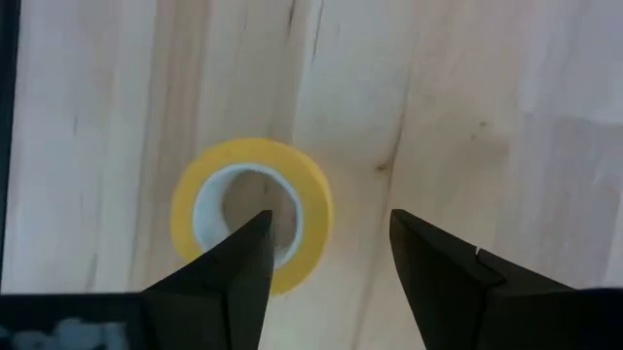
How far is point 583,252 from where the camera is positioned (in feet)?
0.411

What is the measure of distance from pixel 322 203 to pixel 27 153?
0.507ft

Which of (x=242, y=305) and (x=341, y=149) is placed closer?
(x=242, y=305)

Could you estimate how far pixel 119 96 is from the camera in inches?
5.90

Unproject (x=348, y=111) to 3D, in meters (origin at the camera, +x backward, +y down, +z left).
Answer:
(-0.135, -0.027, -0.016)

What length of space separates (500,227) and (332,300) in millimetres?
77

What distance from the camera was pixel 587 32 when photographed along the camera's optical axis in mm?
121

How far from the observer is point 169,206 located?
5.87 inches

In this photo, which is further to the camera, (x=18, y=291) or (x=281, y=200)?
(x=18, y=291)

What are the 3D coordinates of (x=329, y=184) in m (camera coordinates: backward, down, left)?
(-0.138, 0.004, -0.008)

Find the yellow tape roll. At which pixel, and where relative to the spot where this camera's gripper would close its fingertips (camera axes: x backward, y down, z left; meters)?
[316, 212], offset (-0.008, -0.005, 0.008)

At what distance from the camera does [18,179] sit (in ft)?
0.523

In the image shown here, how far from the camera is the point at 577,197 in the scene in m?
0.125

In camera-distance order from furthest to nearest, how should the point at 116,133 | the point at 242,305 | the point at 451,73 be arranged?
the point at 116,133, the point at 451,73, the point at 242,305

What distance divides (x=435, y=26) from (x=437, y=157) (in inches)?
2.11

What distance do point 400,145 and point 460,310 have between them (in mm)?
78

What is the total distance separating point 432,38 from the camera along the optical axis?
12.9cm

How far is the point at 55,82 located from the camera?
0.154m
